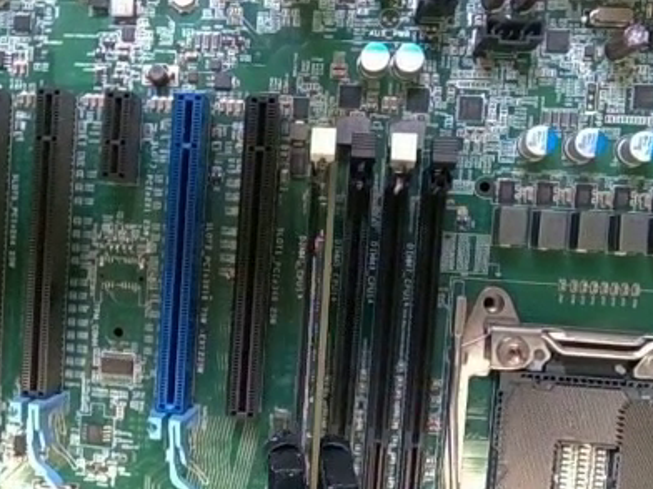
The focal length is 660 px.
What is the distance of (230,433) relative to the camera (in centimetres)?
18.9

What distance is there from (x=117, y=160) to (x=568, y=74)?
12.8 cm

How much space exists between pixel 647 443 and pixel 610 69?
0.338 feet

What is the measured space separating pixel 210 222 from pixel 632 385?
12.5 cm

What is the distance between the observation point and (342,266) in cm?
18.6

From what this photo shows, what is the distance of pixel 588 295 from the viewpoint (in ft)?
0.62

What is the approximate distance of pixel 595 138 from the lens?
18.1cm

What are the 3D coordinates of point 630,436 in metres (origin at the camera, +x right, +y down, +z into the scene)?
(0.083, 0.053, 0.186)

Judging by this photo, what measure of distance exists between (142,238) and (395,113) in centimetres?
8.1

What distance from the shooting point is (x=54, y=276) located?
186 mm

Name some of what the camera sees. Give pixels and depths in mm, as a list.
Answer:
- green motherboard (124,338): 190 mm
- ram (315,303): 186 mm
- open processor socket (590,436): 186 mm

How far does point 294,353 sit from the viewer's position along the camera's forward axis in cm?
18.9

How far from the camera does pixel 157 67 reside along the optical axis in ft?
0.61

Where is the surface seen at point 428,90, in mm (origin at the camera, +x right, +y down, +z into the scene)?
(28, -43, 190)

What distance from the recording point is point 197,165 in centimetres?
18.0
